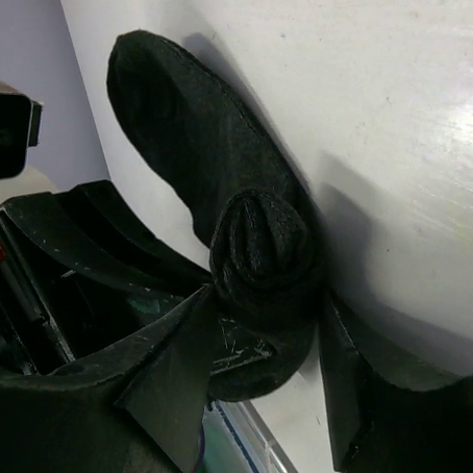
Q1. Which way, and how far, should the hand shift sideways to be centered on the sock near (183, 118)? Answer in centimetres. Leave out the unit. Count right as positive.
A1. -4

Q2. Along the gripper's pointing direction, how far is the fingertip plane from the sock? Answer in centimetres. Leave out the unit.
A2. 8

